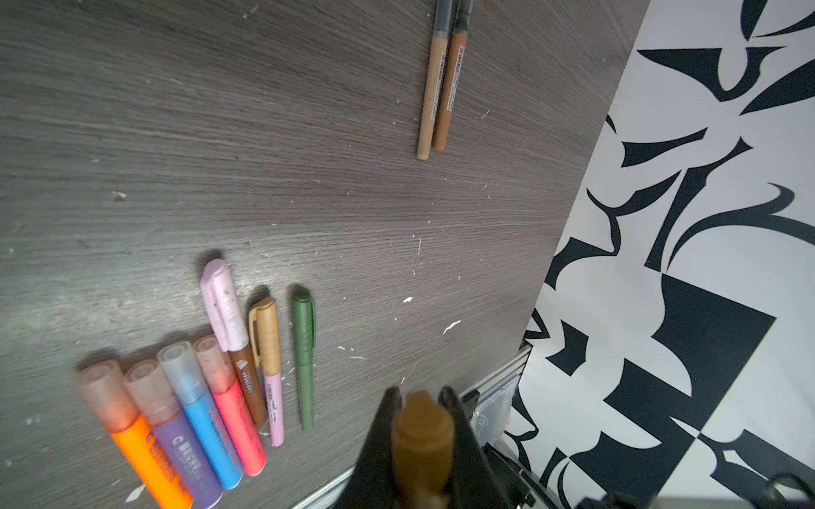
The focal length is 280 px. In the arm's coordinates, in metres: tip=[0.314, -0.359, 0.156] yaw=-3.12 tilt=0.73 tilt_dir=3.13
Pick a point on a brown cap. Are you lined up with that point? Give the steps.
Brown cap: pixel (421, 440)
Going straight down, the gripper lands at: (269, 246)
Offset right in the picture ≈ -0.015 m (measured in the arm's xy plane; from this camera angle, the point appears right of the landing spot)
Offset up in the picture ≈ 0.025 m (measured in the arm's xy plane; from this camera angle, the point appears below the landing spot)
Picture right, in the arm's axes = (cos(yaw), sin(yaw)) = (cos(-3.12), sin(-3.12)) = (-1.000, -0.022)
Picture up, in the arm's axes = (-sin(yaw), cos(yaw)) = (0.022, -1.000)
Move = offset right × picture right + offset up × picture up = -0.015 × (-1.000, -0.022) + 0.025 × (0.022, -1.000) = (0.016, -0.025) m
Goal = tip + move = (0.314, -0.359) + (0.016, -0.025) = (0.330, -0.384) m
Distance to move = √(0.016² + (-0.025)²) = 0.030 m
Lined up (within 0.02 m)? 0.030 ≥ 0.02, so no
